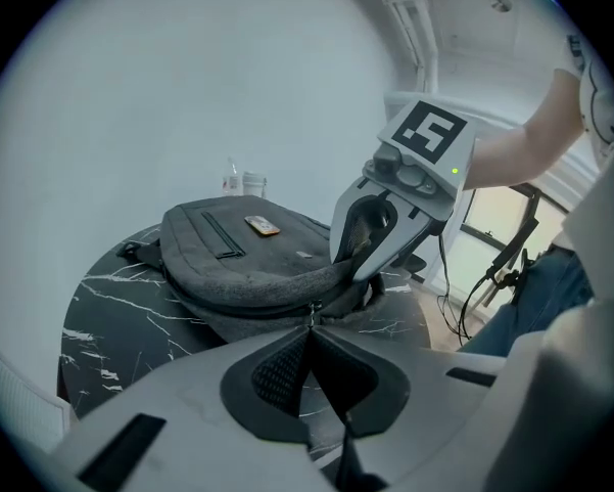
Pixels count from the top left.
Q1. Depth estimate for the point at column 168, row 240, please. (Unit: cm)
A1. 19.6 centimeters.

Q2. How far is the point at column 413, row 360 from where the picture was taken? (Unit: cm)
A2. 4.9 centimeters.

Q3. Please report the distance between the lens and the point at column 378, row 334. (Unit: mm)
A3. 212 millimeters.

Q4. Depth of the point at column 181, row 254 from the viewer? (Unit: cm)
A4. 17.4 centimeters.

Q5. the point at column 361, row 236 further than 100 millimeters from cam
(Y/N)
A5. Y.

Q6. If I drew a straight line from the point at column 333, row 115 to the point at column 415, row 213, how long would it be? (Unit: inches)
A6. 44.8 inches.

